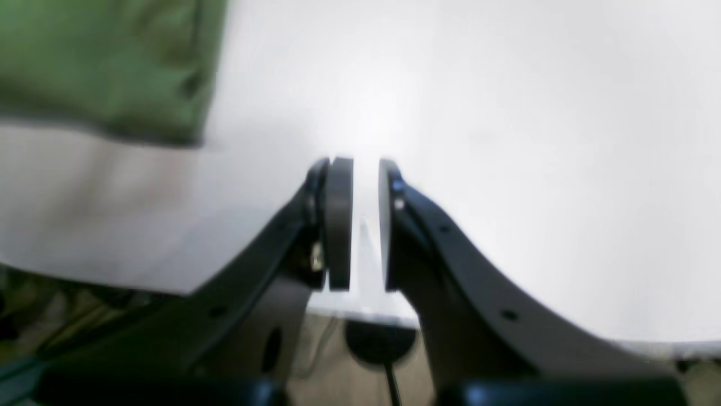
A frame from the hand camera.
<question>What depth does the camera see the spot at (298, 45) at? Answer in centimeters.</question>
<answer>18.8 cm or so.</answer>
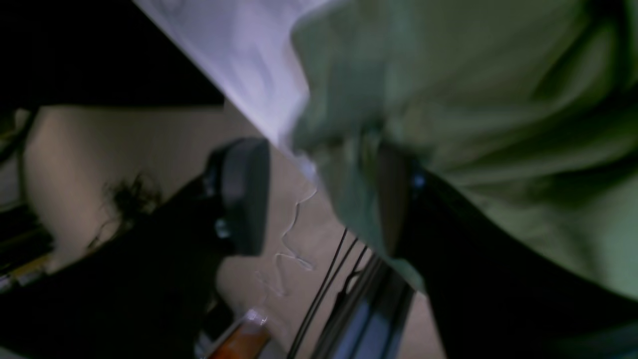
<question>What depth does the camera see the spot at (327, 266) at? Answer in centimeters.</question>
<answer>119.4 cm or so.</answer>
